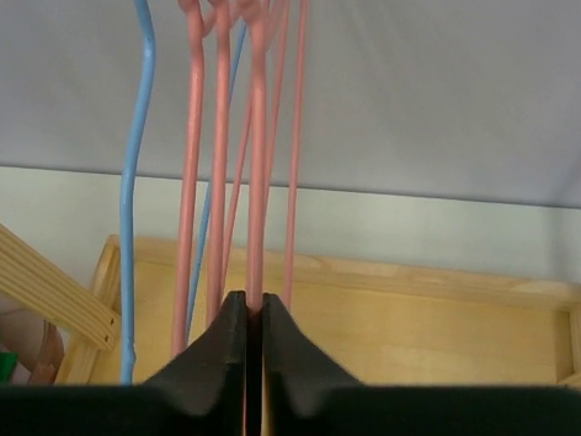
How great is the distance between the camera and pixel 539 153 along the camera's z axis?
542 mm

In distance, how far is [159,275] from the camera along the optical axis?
62.1 cm

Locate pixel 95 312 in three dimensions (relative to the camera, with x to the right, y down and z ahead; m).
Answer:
(-0.224, 0.108, 0.534)

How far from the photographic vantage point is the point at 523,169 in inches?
22.44

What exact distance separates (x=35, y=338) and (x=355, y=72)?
1.583ft

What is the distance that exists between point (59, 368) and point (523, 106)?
562mm

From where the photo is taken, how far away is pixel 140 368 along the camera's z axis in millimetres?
562

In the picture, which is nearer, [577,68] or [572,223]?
[577,68]

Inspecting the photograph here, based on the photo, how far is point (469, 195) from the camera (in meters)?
0.632

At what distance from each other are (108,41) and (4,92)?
202 mm

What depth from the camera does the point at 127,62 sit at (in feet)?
1.664

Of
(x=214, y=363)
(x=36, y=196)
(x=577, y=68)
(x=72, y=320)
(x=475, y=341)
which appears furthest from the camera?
(x=36, y=196)

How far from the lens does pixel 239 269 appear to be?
1.957 feet

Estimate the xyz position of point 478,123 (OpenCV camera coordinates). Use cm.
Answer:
(19.3, -9.7, 51.4)

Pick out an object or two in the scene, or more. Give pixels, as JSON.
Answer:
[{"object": "blue hanger", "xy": [128, 192]}, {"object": "bare pink hanger", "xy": [257, 126]}]

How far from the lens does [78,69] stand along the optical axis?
52.8cm

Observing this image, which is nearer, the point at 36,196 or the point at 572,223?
the point at 572,223

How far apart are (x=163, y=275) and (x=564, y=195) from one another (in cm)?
50.8
